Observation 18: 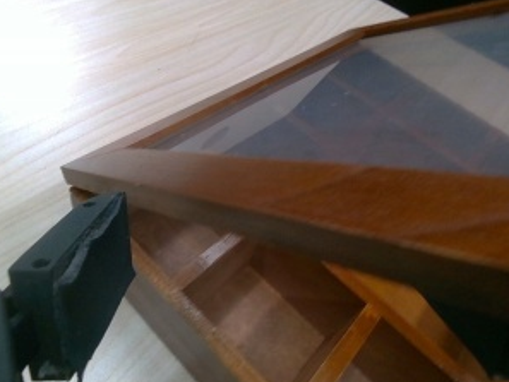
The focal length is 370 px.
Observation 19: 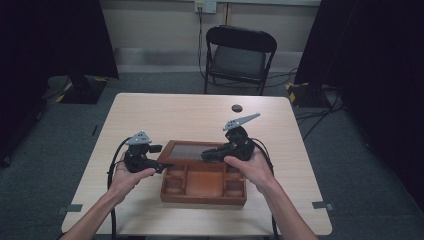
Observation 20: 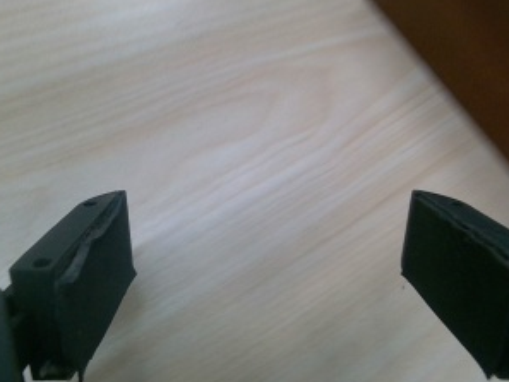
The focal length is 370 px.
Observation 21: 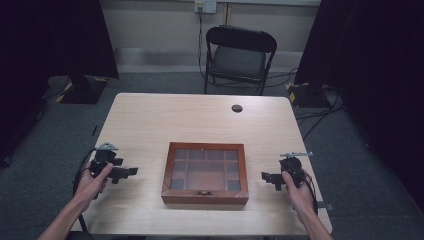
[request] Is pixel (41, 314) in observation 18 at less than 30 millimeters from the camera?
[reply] no
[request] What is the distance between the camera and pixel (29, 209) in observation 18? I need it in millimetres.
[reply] 207 millimeters from the camera.
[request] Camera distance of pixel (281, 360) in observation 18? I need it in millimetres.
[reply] 186 millimeters or so.
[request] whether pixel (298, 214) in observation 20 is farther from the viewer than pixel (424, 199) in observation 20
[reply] yes
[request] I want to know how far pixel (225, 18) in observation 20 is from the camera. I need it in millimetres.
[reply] 169 millimeters or so.
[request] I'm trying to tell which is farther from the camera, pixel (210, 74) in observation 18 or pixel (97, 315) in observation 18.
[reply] Probably pixel (210, 74) in observation 18.
